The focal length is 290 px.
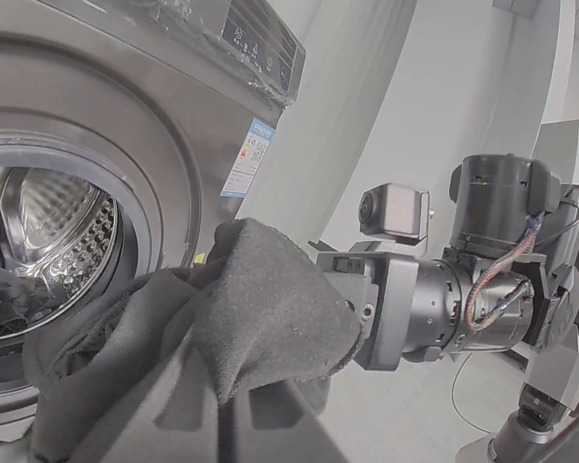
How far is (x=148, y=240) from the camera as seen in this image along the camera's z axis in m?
0.30

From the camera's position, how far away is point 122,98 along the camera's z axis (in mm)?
181

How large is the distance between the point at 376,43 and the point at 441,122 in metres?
0.96

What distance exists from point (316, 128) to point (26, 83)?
1451mm

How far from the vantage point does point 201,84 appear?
0.23m

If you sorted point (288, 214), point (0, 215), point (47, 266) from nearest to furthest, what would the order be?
point (0, 215) → point (47, 266) → point (288, 214)

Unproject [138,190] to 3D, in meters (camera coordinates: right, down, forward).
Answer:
(-0.147, -0.037, 0.251)

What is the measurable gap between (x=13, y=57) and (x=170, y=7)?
11.8 centimetres

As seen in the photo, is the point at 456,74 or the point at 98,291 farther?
the point at 456,74

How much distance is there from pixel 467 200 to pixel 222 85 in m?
0.24

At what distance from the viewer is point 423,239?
0.17 metres

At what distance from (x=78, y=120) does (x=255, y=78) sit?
0.642 feet

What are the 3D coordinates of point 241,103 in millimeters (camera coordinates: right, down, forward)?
(-51, -144, 296)

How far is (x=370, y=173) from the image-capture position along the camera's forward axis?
245.5cm

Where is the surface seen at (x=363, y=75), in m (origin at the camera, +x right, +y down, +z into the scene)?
(0.519, -0.971, 1.674)

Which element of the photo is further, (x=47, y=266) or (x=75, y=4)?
(x=47, y=266)

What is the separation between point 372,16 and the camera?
4.643 feet

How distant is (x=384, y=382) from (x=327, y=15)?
164.1 centimetres

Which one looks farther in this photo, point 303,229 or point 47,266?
point 303,229

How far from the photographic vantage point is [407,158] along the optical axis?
2.36 metres

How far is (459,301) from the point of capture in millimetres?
155

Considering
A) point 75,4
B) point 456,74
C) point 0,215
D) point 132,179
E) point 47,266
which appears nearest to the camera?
point 75,4

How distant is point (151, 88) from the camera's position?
190 mm
